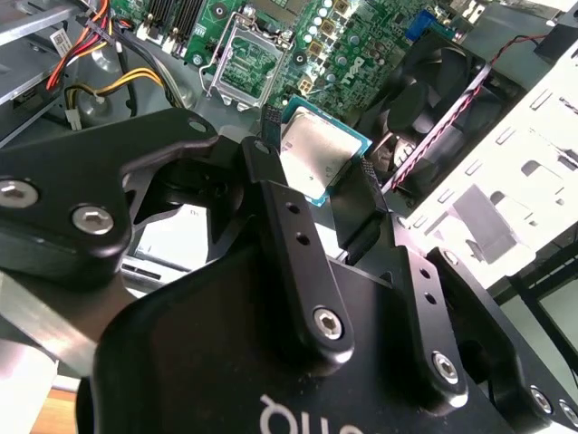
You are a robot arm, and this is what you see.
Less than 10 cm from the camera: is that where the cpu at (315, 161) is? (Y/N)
N
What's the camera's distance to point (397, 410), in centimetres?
roughly 6.9 cm
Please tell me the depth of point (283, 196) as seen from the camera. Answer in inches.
roughly 3.7 in
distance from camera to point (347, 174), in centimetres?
roughly 15.8 cm
